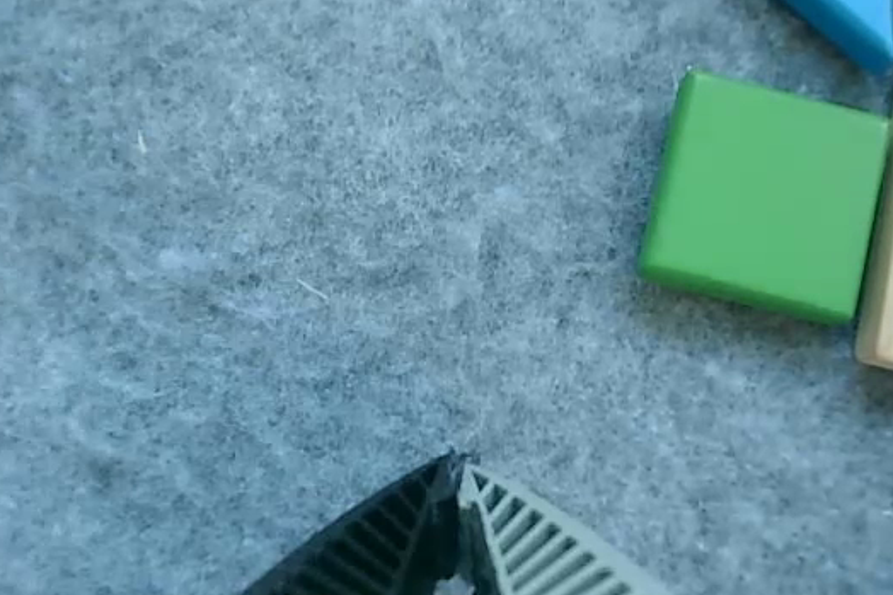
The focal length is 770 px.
the green square block near (767, 191) - width: 3.6 cm
the green square block near (767, 191) camera depth: 12.6 cm
